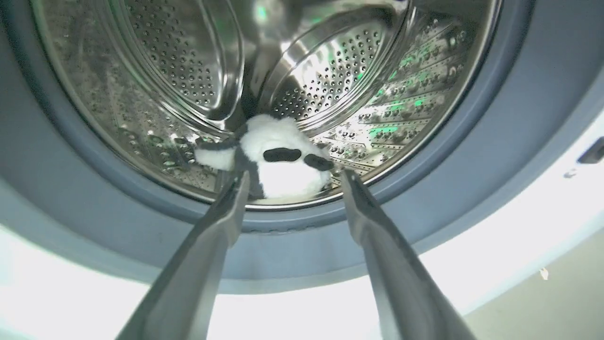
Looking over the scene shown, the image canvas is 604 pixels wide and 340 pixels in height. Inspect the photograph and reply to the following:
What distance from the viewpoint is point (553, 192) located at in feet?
0.535

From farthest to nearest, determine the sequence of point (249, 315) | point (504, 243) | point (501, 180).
1. point (249, 315)
2. point (504, 243)
3. point (501, 180)

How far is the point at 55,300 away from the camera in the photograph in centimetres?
16.3

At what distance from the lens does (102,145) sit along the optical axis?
5.78 inches

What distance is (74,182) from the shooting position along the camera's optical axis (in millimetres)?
124

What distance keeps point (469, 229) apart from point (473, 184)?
0.036 metres

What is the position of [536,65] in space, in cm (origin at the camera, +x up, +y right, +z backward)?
(6.5, 15.6, -14.1)

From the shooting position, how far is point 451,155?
0.674ft

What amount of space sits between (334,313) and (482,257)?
0.529 ft

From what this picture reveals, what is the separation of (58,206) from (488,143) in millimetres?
288

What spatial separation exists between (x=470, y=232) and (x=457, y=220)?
13mm

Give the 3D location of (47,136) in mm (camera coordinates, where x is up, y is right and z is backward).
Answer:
(14, -123, -108)

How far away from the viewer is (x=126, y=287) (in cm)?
16.6

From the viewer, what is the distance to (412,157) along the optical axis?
9.19 inches

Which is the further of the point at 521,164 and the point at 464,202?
the point at 464,202

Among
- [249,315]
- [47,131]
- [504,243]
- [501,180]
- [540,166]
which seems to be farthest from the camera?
[249,315]

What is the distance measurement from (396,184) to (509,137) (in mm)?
101

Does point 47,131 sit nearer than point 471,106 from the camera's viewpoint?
Yes

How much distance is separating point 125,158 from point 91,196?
3.8cm

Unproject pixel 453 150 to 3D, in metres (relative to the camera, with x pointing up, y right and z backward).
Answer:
(0.013, 0.143, -0.208)

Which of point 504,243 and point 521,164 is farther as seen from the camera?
point 504,243

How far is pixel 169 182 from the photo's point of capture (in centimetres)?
19.2

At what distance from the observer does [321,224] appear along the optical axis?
0.244 metres
